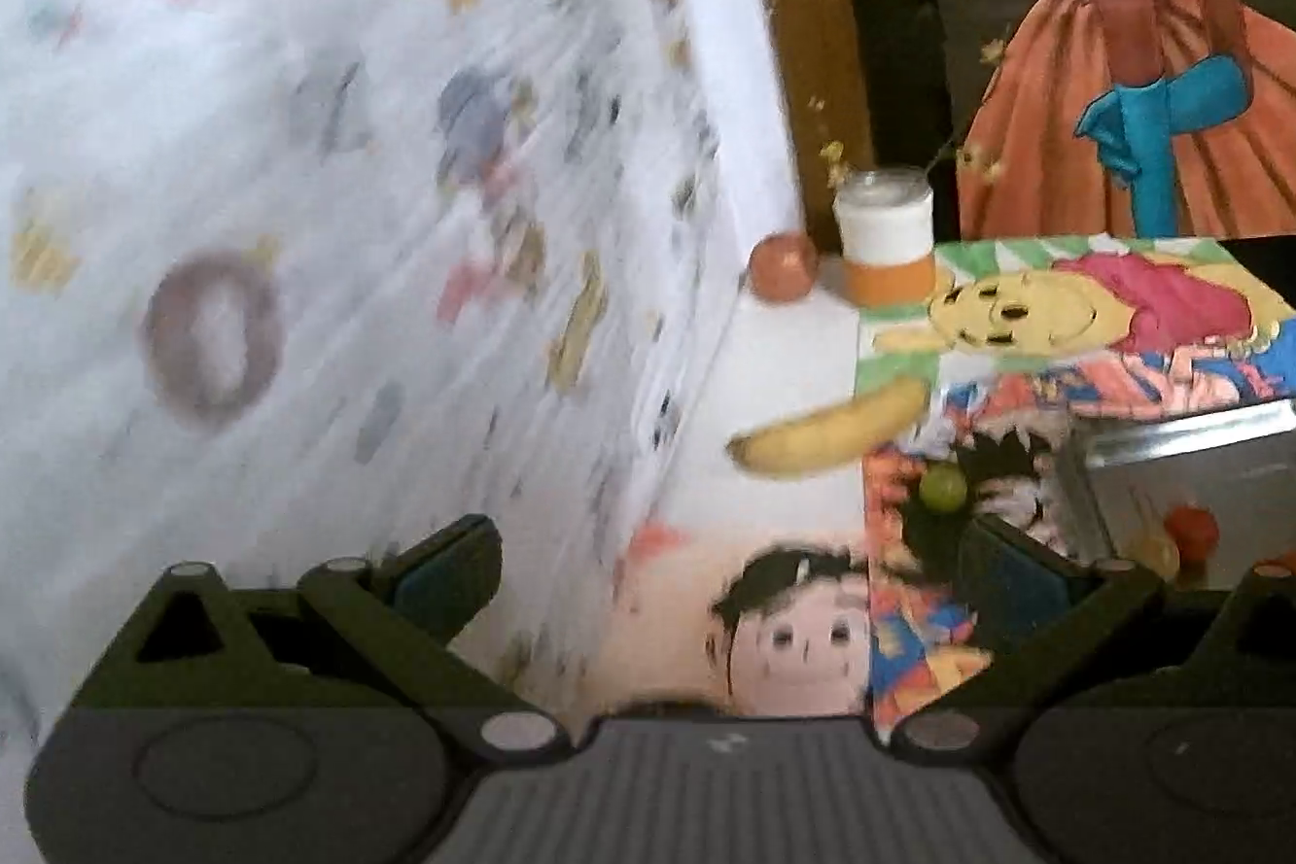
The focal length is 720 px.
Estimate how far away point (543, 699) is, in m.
0.235
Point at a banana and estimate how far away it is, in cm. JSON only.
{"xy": [831, 432], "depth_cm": 43.4}
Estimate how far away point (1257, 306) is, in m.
0.492
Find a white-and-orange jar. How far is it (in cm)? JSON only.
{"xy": [887, 248], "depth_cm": 59.2}
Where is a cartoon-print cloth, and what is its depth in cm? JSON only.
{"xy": [1113, 316], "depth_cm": 53.6}
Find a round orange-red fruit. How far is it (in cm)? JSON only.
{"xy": [785, 267], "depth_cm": 64.7}
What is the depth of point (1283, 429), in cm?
35.9
